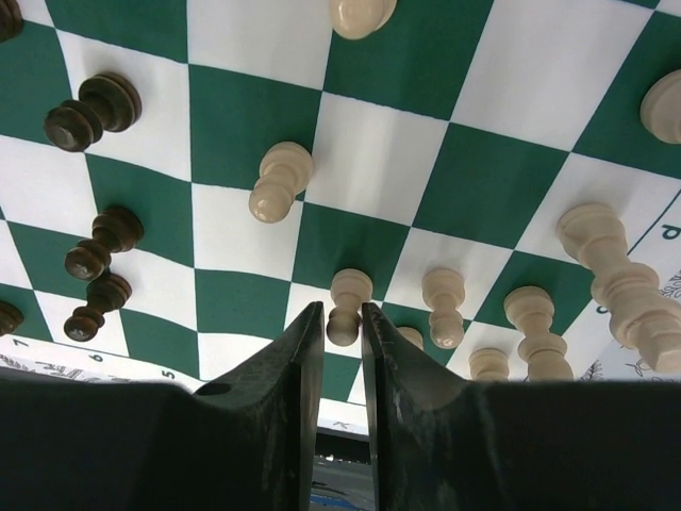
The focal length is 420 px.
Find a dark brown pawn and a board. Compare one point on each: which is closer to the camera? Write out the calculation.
Dark brown pawn: pixel (117, 228), depth ≈ 14.3 cm
Board: pixel (479, 117), depth ≈ 11.7 cm
Compare the depths: 11.7 < 14.3
Answer: board
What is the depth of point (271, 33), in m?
0.11
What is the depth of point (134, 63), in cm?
11.5
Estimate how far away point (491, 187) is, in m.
0.13
